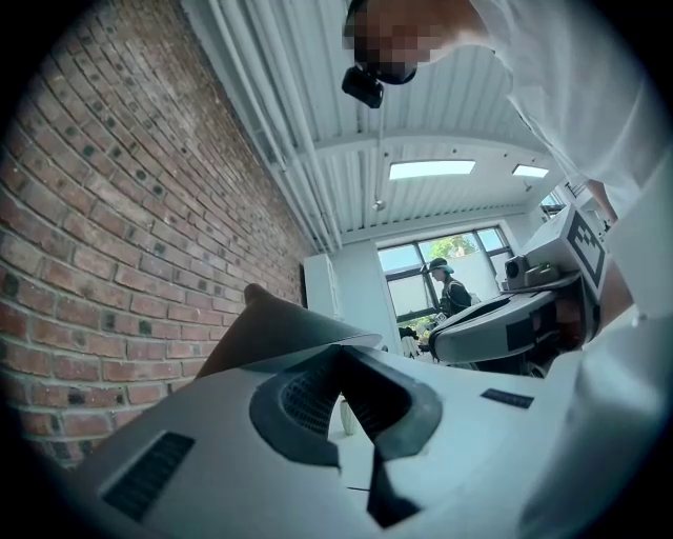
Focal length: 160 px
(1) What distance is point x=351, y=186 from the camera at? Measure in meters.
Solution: 2.269 meters.
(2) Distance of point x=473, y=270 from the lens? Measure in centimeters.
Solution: 301.9 centimeters.
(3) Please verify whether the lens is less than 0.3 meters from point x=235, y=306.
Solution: No.
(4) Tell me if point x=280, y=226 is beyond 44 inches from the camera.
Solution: Yes.
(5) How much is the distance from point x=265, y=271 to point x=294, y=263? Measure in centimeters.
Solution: 62.7 centimeters.
